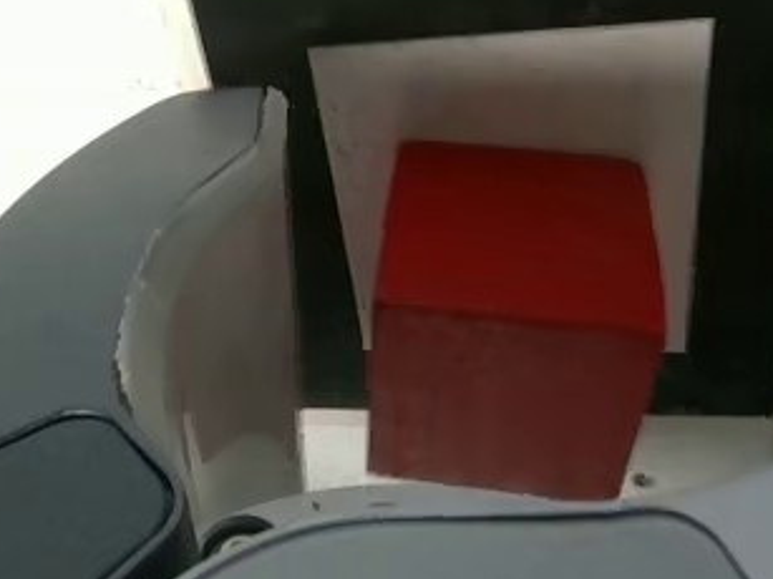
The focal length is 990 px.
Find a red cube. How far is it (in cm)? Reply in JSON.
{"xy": [519, 275], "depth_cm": 14.1}
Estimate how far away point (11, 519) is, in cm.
6.8
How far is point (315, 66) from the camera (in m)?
0.162
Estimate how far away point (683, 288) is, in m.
0.176
